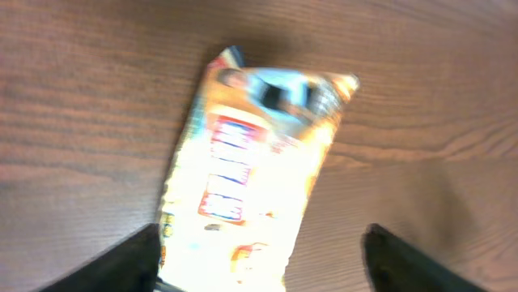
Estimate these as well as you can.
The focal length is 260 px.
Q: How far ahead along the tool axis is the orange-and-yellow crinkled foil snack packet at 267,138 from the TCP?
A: approx. 9.7 centimeters
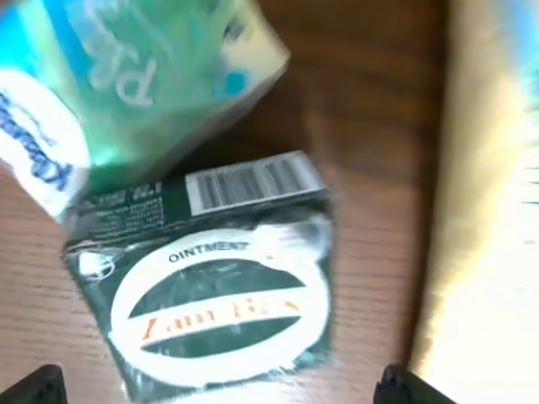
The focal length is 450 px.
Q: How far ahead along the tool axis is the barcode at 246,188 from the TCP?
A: approx. 4.3 centimeters
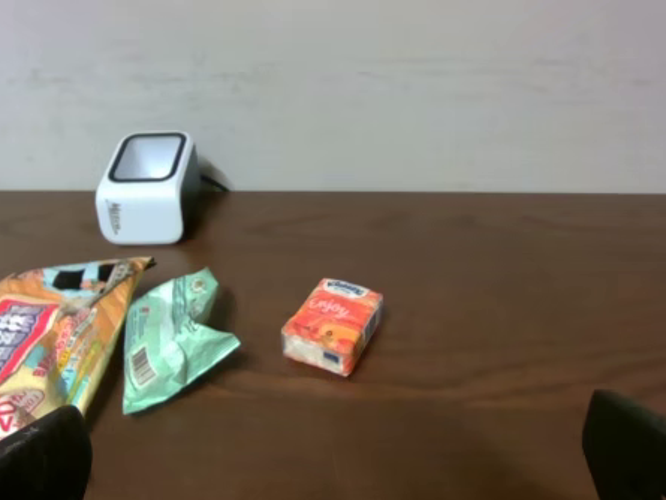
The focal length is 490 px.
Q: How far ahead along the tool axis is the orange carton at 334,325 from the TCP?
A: approx. 21.5 centimeters
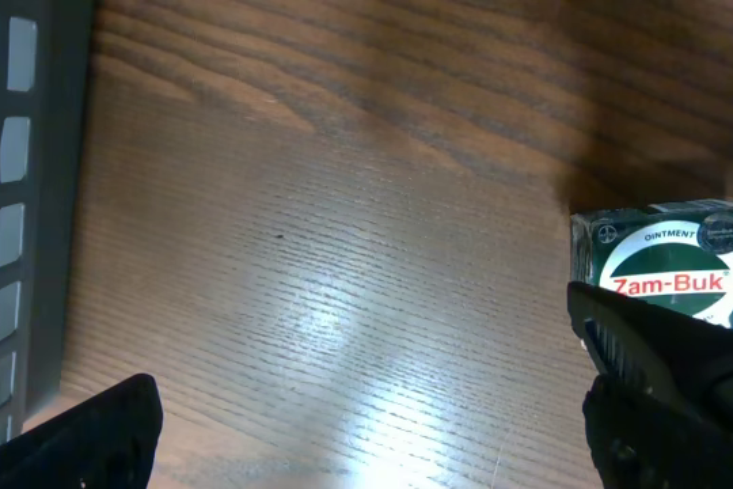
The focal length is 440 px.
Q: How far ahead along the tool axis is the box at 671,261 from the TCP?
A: approx. 9.1 centimeters
